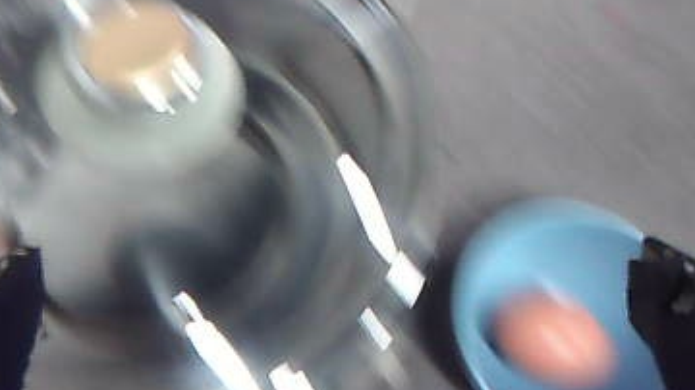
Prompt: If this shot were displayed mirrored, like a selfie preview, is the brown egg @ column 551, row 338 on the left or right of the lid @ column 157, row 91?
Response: Left.

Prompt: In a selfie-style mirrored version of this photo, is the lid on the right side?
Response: Yes.

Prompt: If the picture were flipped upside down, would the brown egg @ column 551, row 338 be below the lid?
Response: No.

